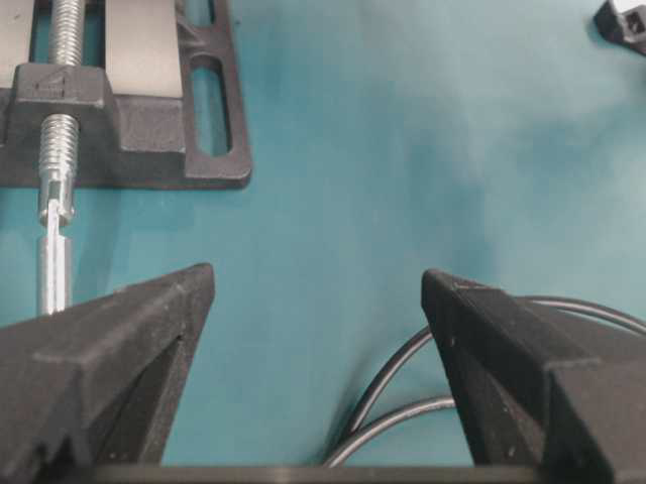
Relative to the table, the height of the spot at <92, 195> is 0.0 in.
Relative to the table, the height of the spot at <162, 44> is 1.1 in.
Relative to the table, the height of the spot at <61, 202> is 1.8 in.
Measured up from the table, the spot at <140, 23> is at 1.2 in.
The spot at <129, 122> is 1.1 in above the table.
